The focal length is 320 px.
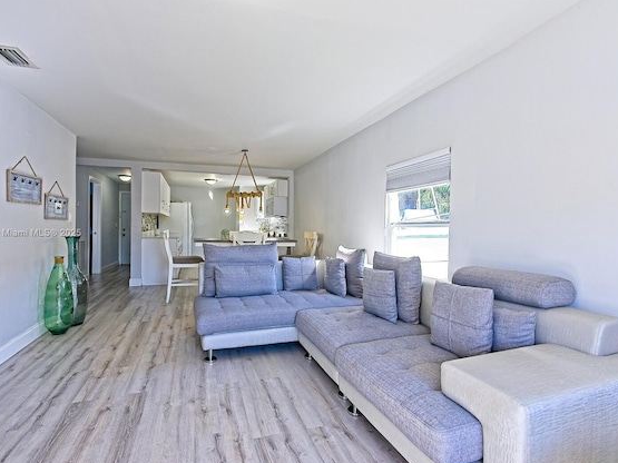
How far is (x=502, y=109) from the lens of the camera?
2.31 meters

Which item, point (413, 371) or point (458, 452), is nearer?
point (458, 452)

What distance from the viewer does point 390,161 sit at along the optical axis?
3.59 meters

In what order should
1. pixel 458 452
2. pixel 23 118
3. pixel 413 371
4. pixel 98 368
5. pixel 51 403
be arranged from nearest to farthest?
1. pixel 458 452
2. pixel 413 371
3. pixel 51 403
4. pixel 98 368
5. pixel 23 118

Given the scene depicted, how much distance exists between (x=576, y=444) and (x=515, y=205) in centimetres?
144

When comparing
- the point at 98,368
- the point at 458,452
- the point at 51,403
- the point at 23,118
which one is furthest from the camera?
the point at 23,118

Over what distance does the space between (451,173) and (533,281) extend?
1.19 meters

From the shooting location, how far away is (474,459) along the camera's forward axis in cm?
127

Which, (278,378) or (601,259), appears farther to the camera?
(278,378)

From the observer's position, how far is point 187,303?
4.72 meters

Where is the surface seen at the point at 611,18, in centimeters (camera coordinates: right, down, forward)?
(153, -108, 172)

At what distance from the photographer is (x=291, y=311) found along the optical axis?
2.92 meters

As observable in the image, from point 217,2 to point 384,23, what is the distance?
98cm

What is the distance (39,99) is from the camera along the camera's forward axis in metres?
3.05

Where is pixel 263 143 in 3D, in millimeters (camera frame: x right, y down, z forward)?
(-682, -1302, 4734)

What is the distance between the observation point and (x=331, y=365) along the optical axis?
226 centimetres

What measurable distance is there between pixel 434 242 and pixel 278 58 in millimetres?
2116

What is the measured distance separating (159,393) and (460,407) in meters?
1.89

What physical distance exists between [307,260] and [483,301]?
212 cm

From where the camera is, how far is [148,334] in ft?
10.9

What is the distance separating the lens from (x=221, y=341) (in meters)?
2.71

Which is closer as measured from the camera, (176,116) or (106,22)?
(106,22)

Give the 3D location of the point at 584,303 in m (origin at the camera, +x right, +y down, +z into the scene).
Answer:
(1.50, 0.40, 1.84)
